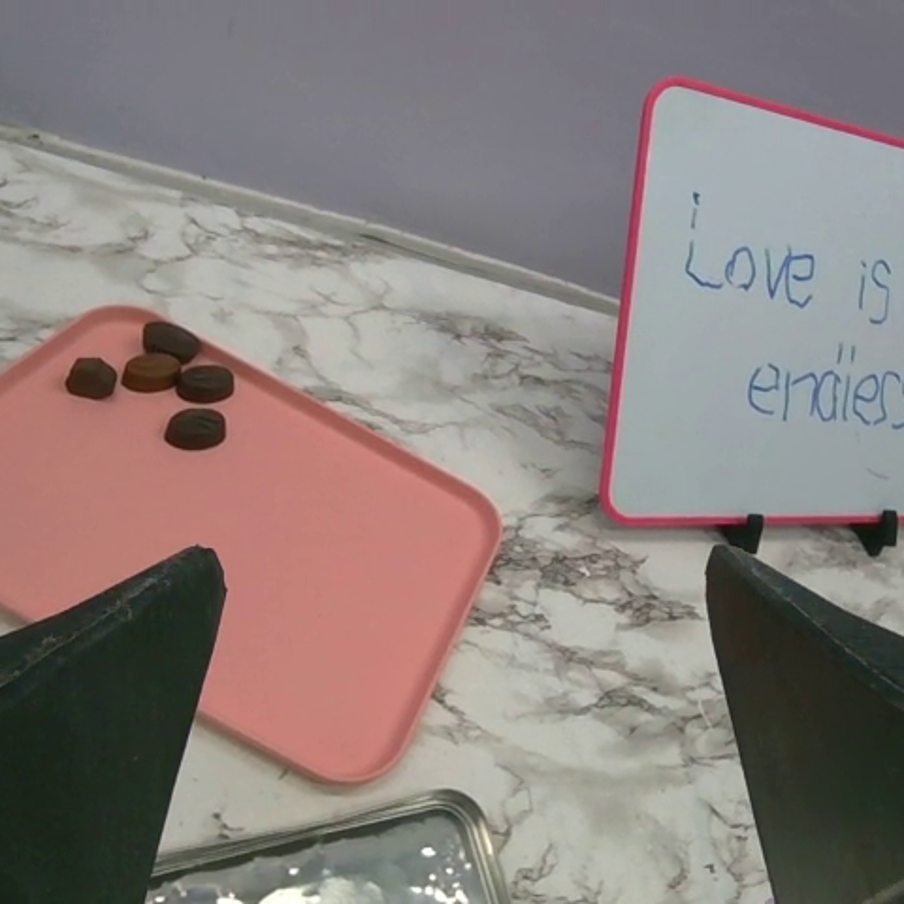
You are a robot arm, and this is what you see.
Question: Nudging the silver lid sideways with fingers on its left side in the camera's view: toward the gripper or away from the gripper?
Answer: toward the gripper

Question: Taking the silver lid as zero, is the gripper's sideways error toward the camera's right or left?
Answer: right

